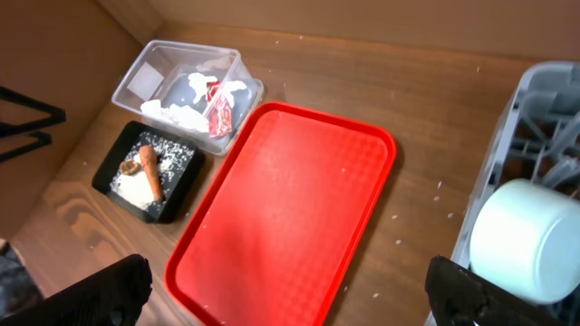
**Question:** Which side of the fingers is the bowl near x=525, y=237 on, and how far over?
(A) 204 mm left
(B) 204 mm right
**Answer:** (B)

**Question:** Teleop check — nudging the hand 320 mm forward, would it still be short of the bowl near x=525, y=237?
(A) Yes
(B) No
**Answer:** (B)

